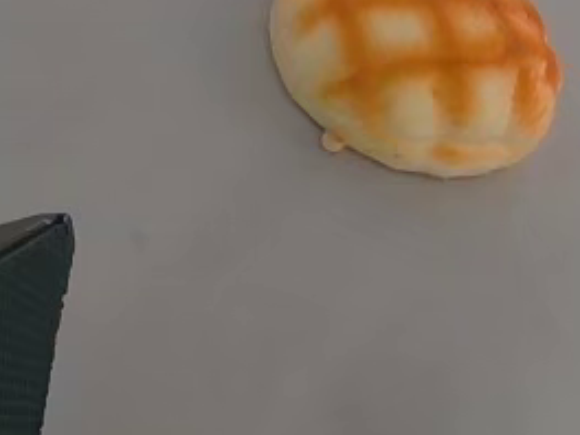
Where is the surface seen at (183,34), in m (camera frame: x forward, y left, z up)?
(0.280, 0.035, 0.060)

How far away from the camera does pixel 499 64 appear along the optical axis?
0.257 metres

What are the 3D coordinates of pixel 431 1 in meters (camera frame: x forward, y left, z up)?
(0.261, -0.043, 0.066)

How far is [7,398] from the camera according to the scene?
8.2cm

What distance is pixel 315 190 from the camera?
0.848 feet

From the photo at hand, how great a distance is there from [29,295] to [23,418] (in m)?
0.012

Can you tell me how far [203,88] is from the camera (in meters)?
0.268

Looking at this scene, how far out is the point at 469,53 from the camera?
0.254 meters

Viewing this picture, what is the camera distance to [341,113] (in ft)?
0.817

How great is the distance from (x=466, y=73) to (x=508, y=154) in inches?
1.14

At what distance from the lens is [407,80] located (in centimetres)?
24.7

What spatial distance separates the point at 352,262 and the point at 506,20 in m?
0.093

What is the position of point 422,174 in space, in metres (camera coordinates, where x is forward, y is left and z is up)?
(0.277, -0.042, 0.014)

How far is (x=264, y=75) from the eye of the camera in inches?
11.04

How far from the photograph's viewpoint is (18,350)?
8.6 cm
